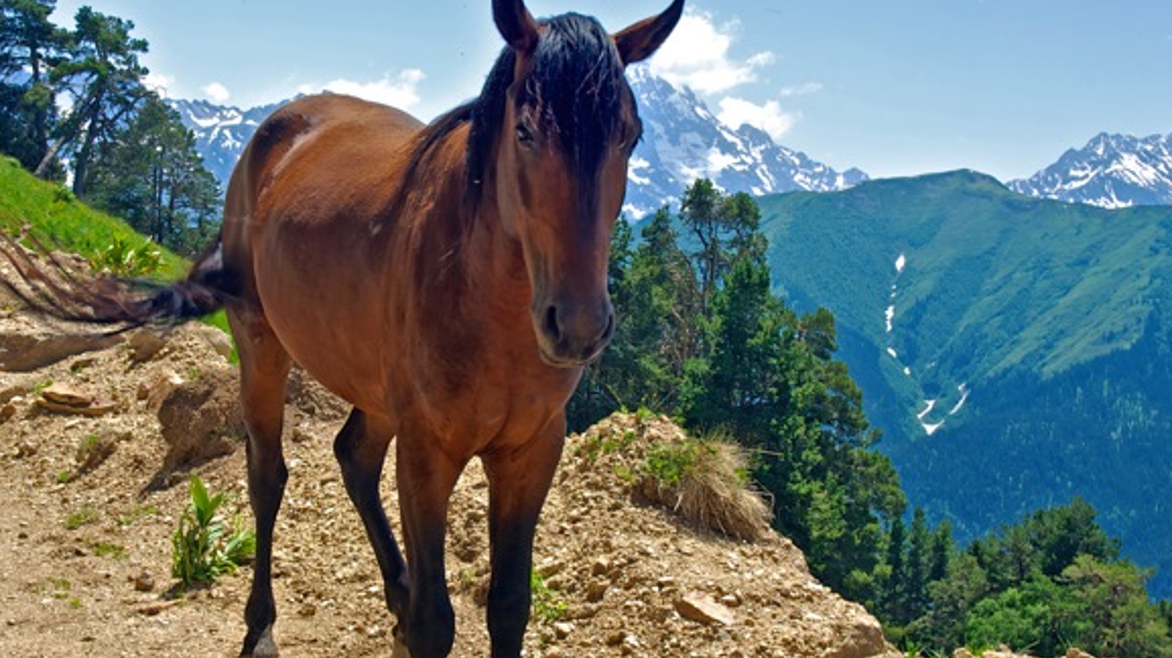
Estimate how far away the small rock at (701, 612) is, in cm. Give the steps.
Opposite edges: (676, 600), (734, 619)
Actual size ≈ 32.1 cm
Size in pixels = √((734 - 676)² + (619 - 600)²) = 61 px
Focal length ≈ 1130 px
Depth = focal length · actual size / size in pixels = 1130 · 32.1 / 61 = 594.6 cm
